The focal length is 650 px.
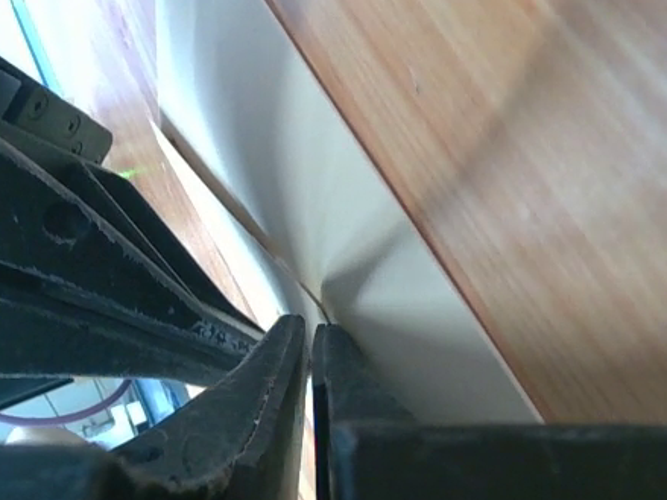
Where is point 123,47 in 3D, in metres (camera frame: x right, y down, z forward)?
(-0.086, -0.083, 0.269)

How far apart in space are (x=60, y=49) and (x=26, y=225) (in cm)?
41.9

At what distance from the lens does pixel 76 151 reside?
170 mm

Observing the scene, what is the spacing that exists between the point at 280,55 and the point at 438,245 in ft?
0.179

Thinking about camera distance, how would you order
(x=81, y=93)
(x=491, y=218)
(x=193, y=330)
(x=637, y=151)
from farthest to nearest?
(x=81, y=93)
(x=193, y=330)
(x=491, y=218)
(x=637, y=151)

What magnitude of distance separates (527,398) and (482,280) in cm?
1.8

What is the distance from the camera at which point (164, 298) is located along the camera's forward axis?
14.3 centimetres

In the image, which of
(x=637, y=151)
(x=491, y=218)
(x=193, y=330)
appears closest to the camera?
(x=637, y=151)

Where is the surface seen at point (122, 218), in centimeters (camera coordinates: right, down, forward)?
(-5.3, -0.8, 16.3)

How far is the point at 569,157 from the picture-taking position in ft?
0.238

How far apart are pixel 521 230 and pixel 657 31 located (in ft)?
0.102

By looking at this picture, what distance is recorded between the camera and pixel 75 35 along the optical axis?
0.386 meters

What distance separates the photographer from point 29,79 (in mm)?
144

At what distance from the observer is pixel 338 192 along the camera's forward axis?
127mm

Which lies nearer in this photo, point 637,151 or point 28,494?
point 28,494

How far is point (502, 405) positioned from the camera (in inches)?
3.92

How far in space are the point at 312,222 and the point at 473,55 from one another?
7.0cm

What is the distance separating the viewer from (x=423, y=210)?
103mm

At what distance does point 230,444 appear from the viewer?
0.079m

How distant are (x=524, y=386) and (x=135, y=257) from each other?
8.4 centimetres

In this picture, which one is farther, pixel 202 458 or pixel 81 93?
pixel 81 93

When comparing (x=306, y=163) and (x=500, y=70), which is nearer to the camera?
(x=500, y=70)

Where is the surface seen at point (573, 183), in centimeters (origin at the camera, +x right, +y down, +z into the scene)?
(2.7, -0.8, 7.3)
